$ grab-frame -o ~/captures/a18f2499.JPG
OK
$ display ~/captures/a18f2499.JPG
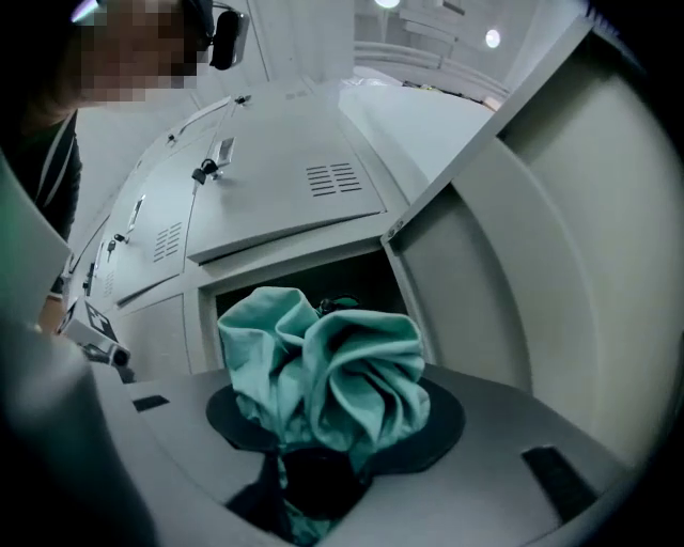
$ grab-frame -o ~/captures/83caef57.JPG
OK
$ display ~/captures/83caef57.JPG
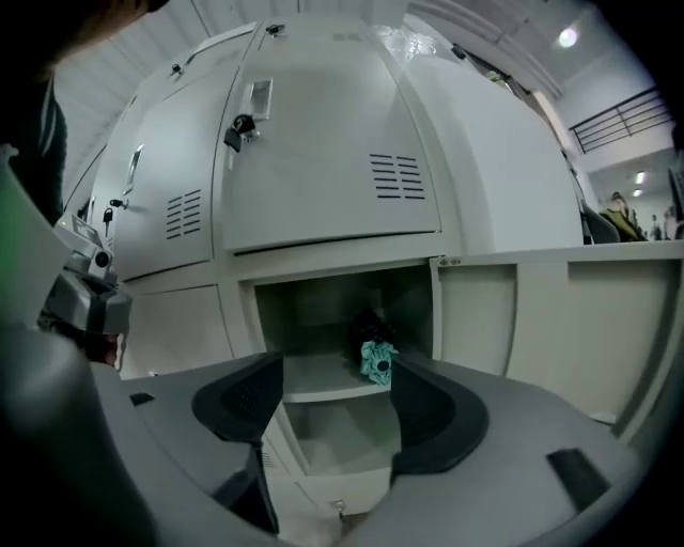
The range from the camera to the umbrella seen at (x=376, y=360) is 25 cm.
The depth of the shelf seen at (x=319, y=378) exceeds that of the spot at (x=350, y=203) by 9 cm.
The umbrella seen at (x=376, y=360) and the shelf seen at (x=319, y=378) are 11 cm apart.
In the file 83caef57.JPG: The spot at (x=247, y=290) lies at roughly 19 cm from the camera.
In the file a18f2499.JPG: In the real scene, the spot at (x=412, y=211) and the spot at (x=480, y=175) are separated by 6 cm, point to point.
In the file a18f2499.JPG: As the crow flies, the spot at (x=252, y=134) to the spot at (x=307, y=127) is 12 cm.
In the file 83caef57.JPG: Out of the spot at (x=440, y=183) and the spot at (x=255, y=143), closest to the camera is the spot at (x=255, y=143).
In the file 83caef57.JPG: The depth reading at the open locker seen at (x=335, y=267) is 18 cm.
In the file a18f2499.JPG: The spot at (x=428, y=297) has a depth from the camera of 14 cm.
